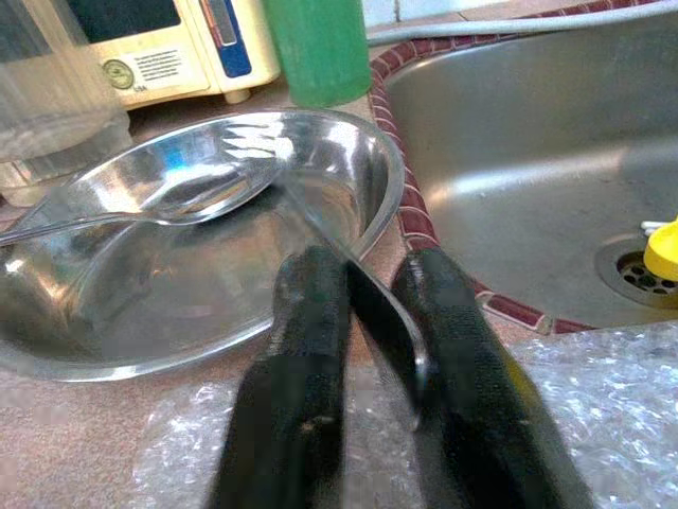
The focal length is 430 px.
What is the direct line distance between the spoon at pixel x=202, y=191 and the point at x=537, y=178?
Just about 34.3 centimetres.
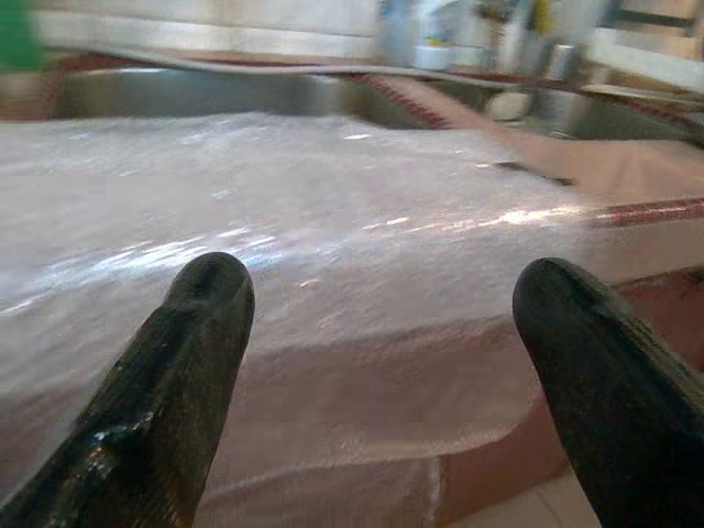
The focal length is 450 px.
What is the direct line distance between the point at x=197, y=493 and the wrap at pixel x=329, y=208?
Just about 20.4 centimetres.
